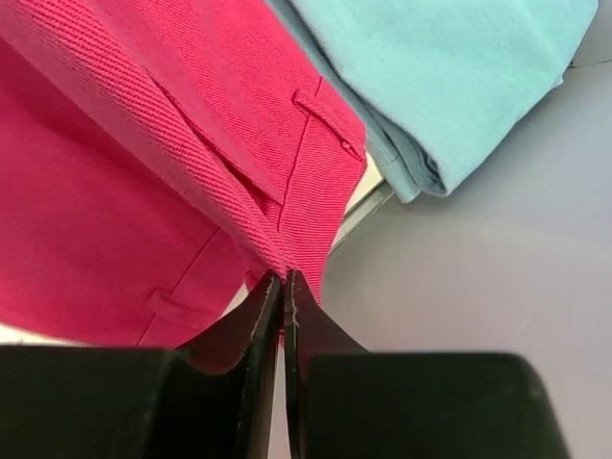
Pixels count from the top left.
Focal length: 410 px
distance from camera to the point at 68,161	21 centimeters
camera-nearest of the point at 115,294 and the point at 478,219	The point at 115,294
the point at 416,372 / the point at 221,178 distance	10 centimeters
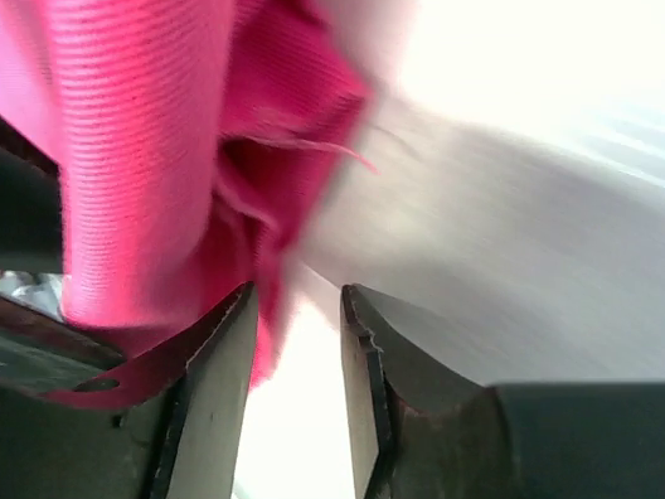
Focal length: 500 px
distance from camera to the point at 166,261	11 centimeters
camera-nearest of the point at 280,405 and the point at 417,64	The point at 417,64
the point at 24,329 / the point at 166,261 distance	3 centimeters
